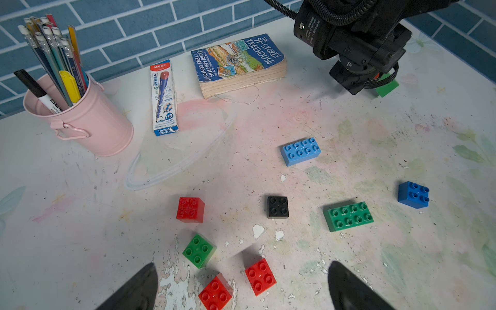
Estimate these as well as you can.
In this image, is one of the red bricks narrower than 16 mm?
no
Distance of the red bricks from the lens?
232 mm
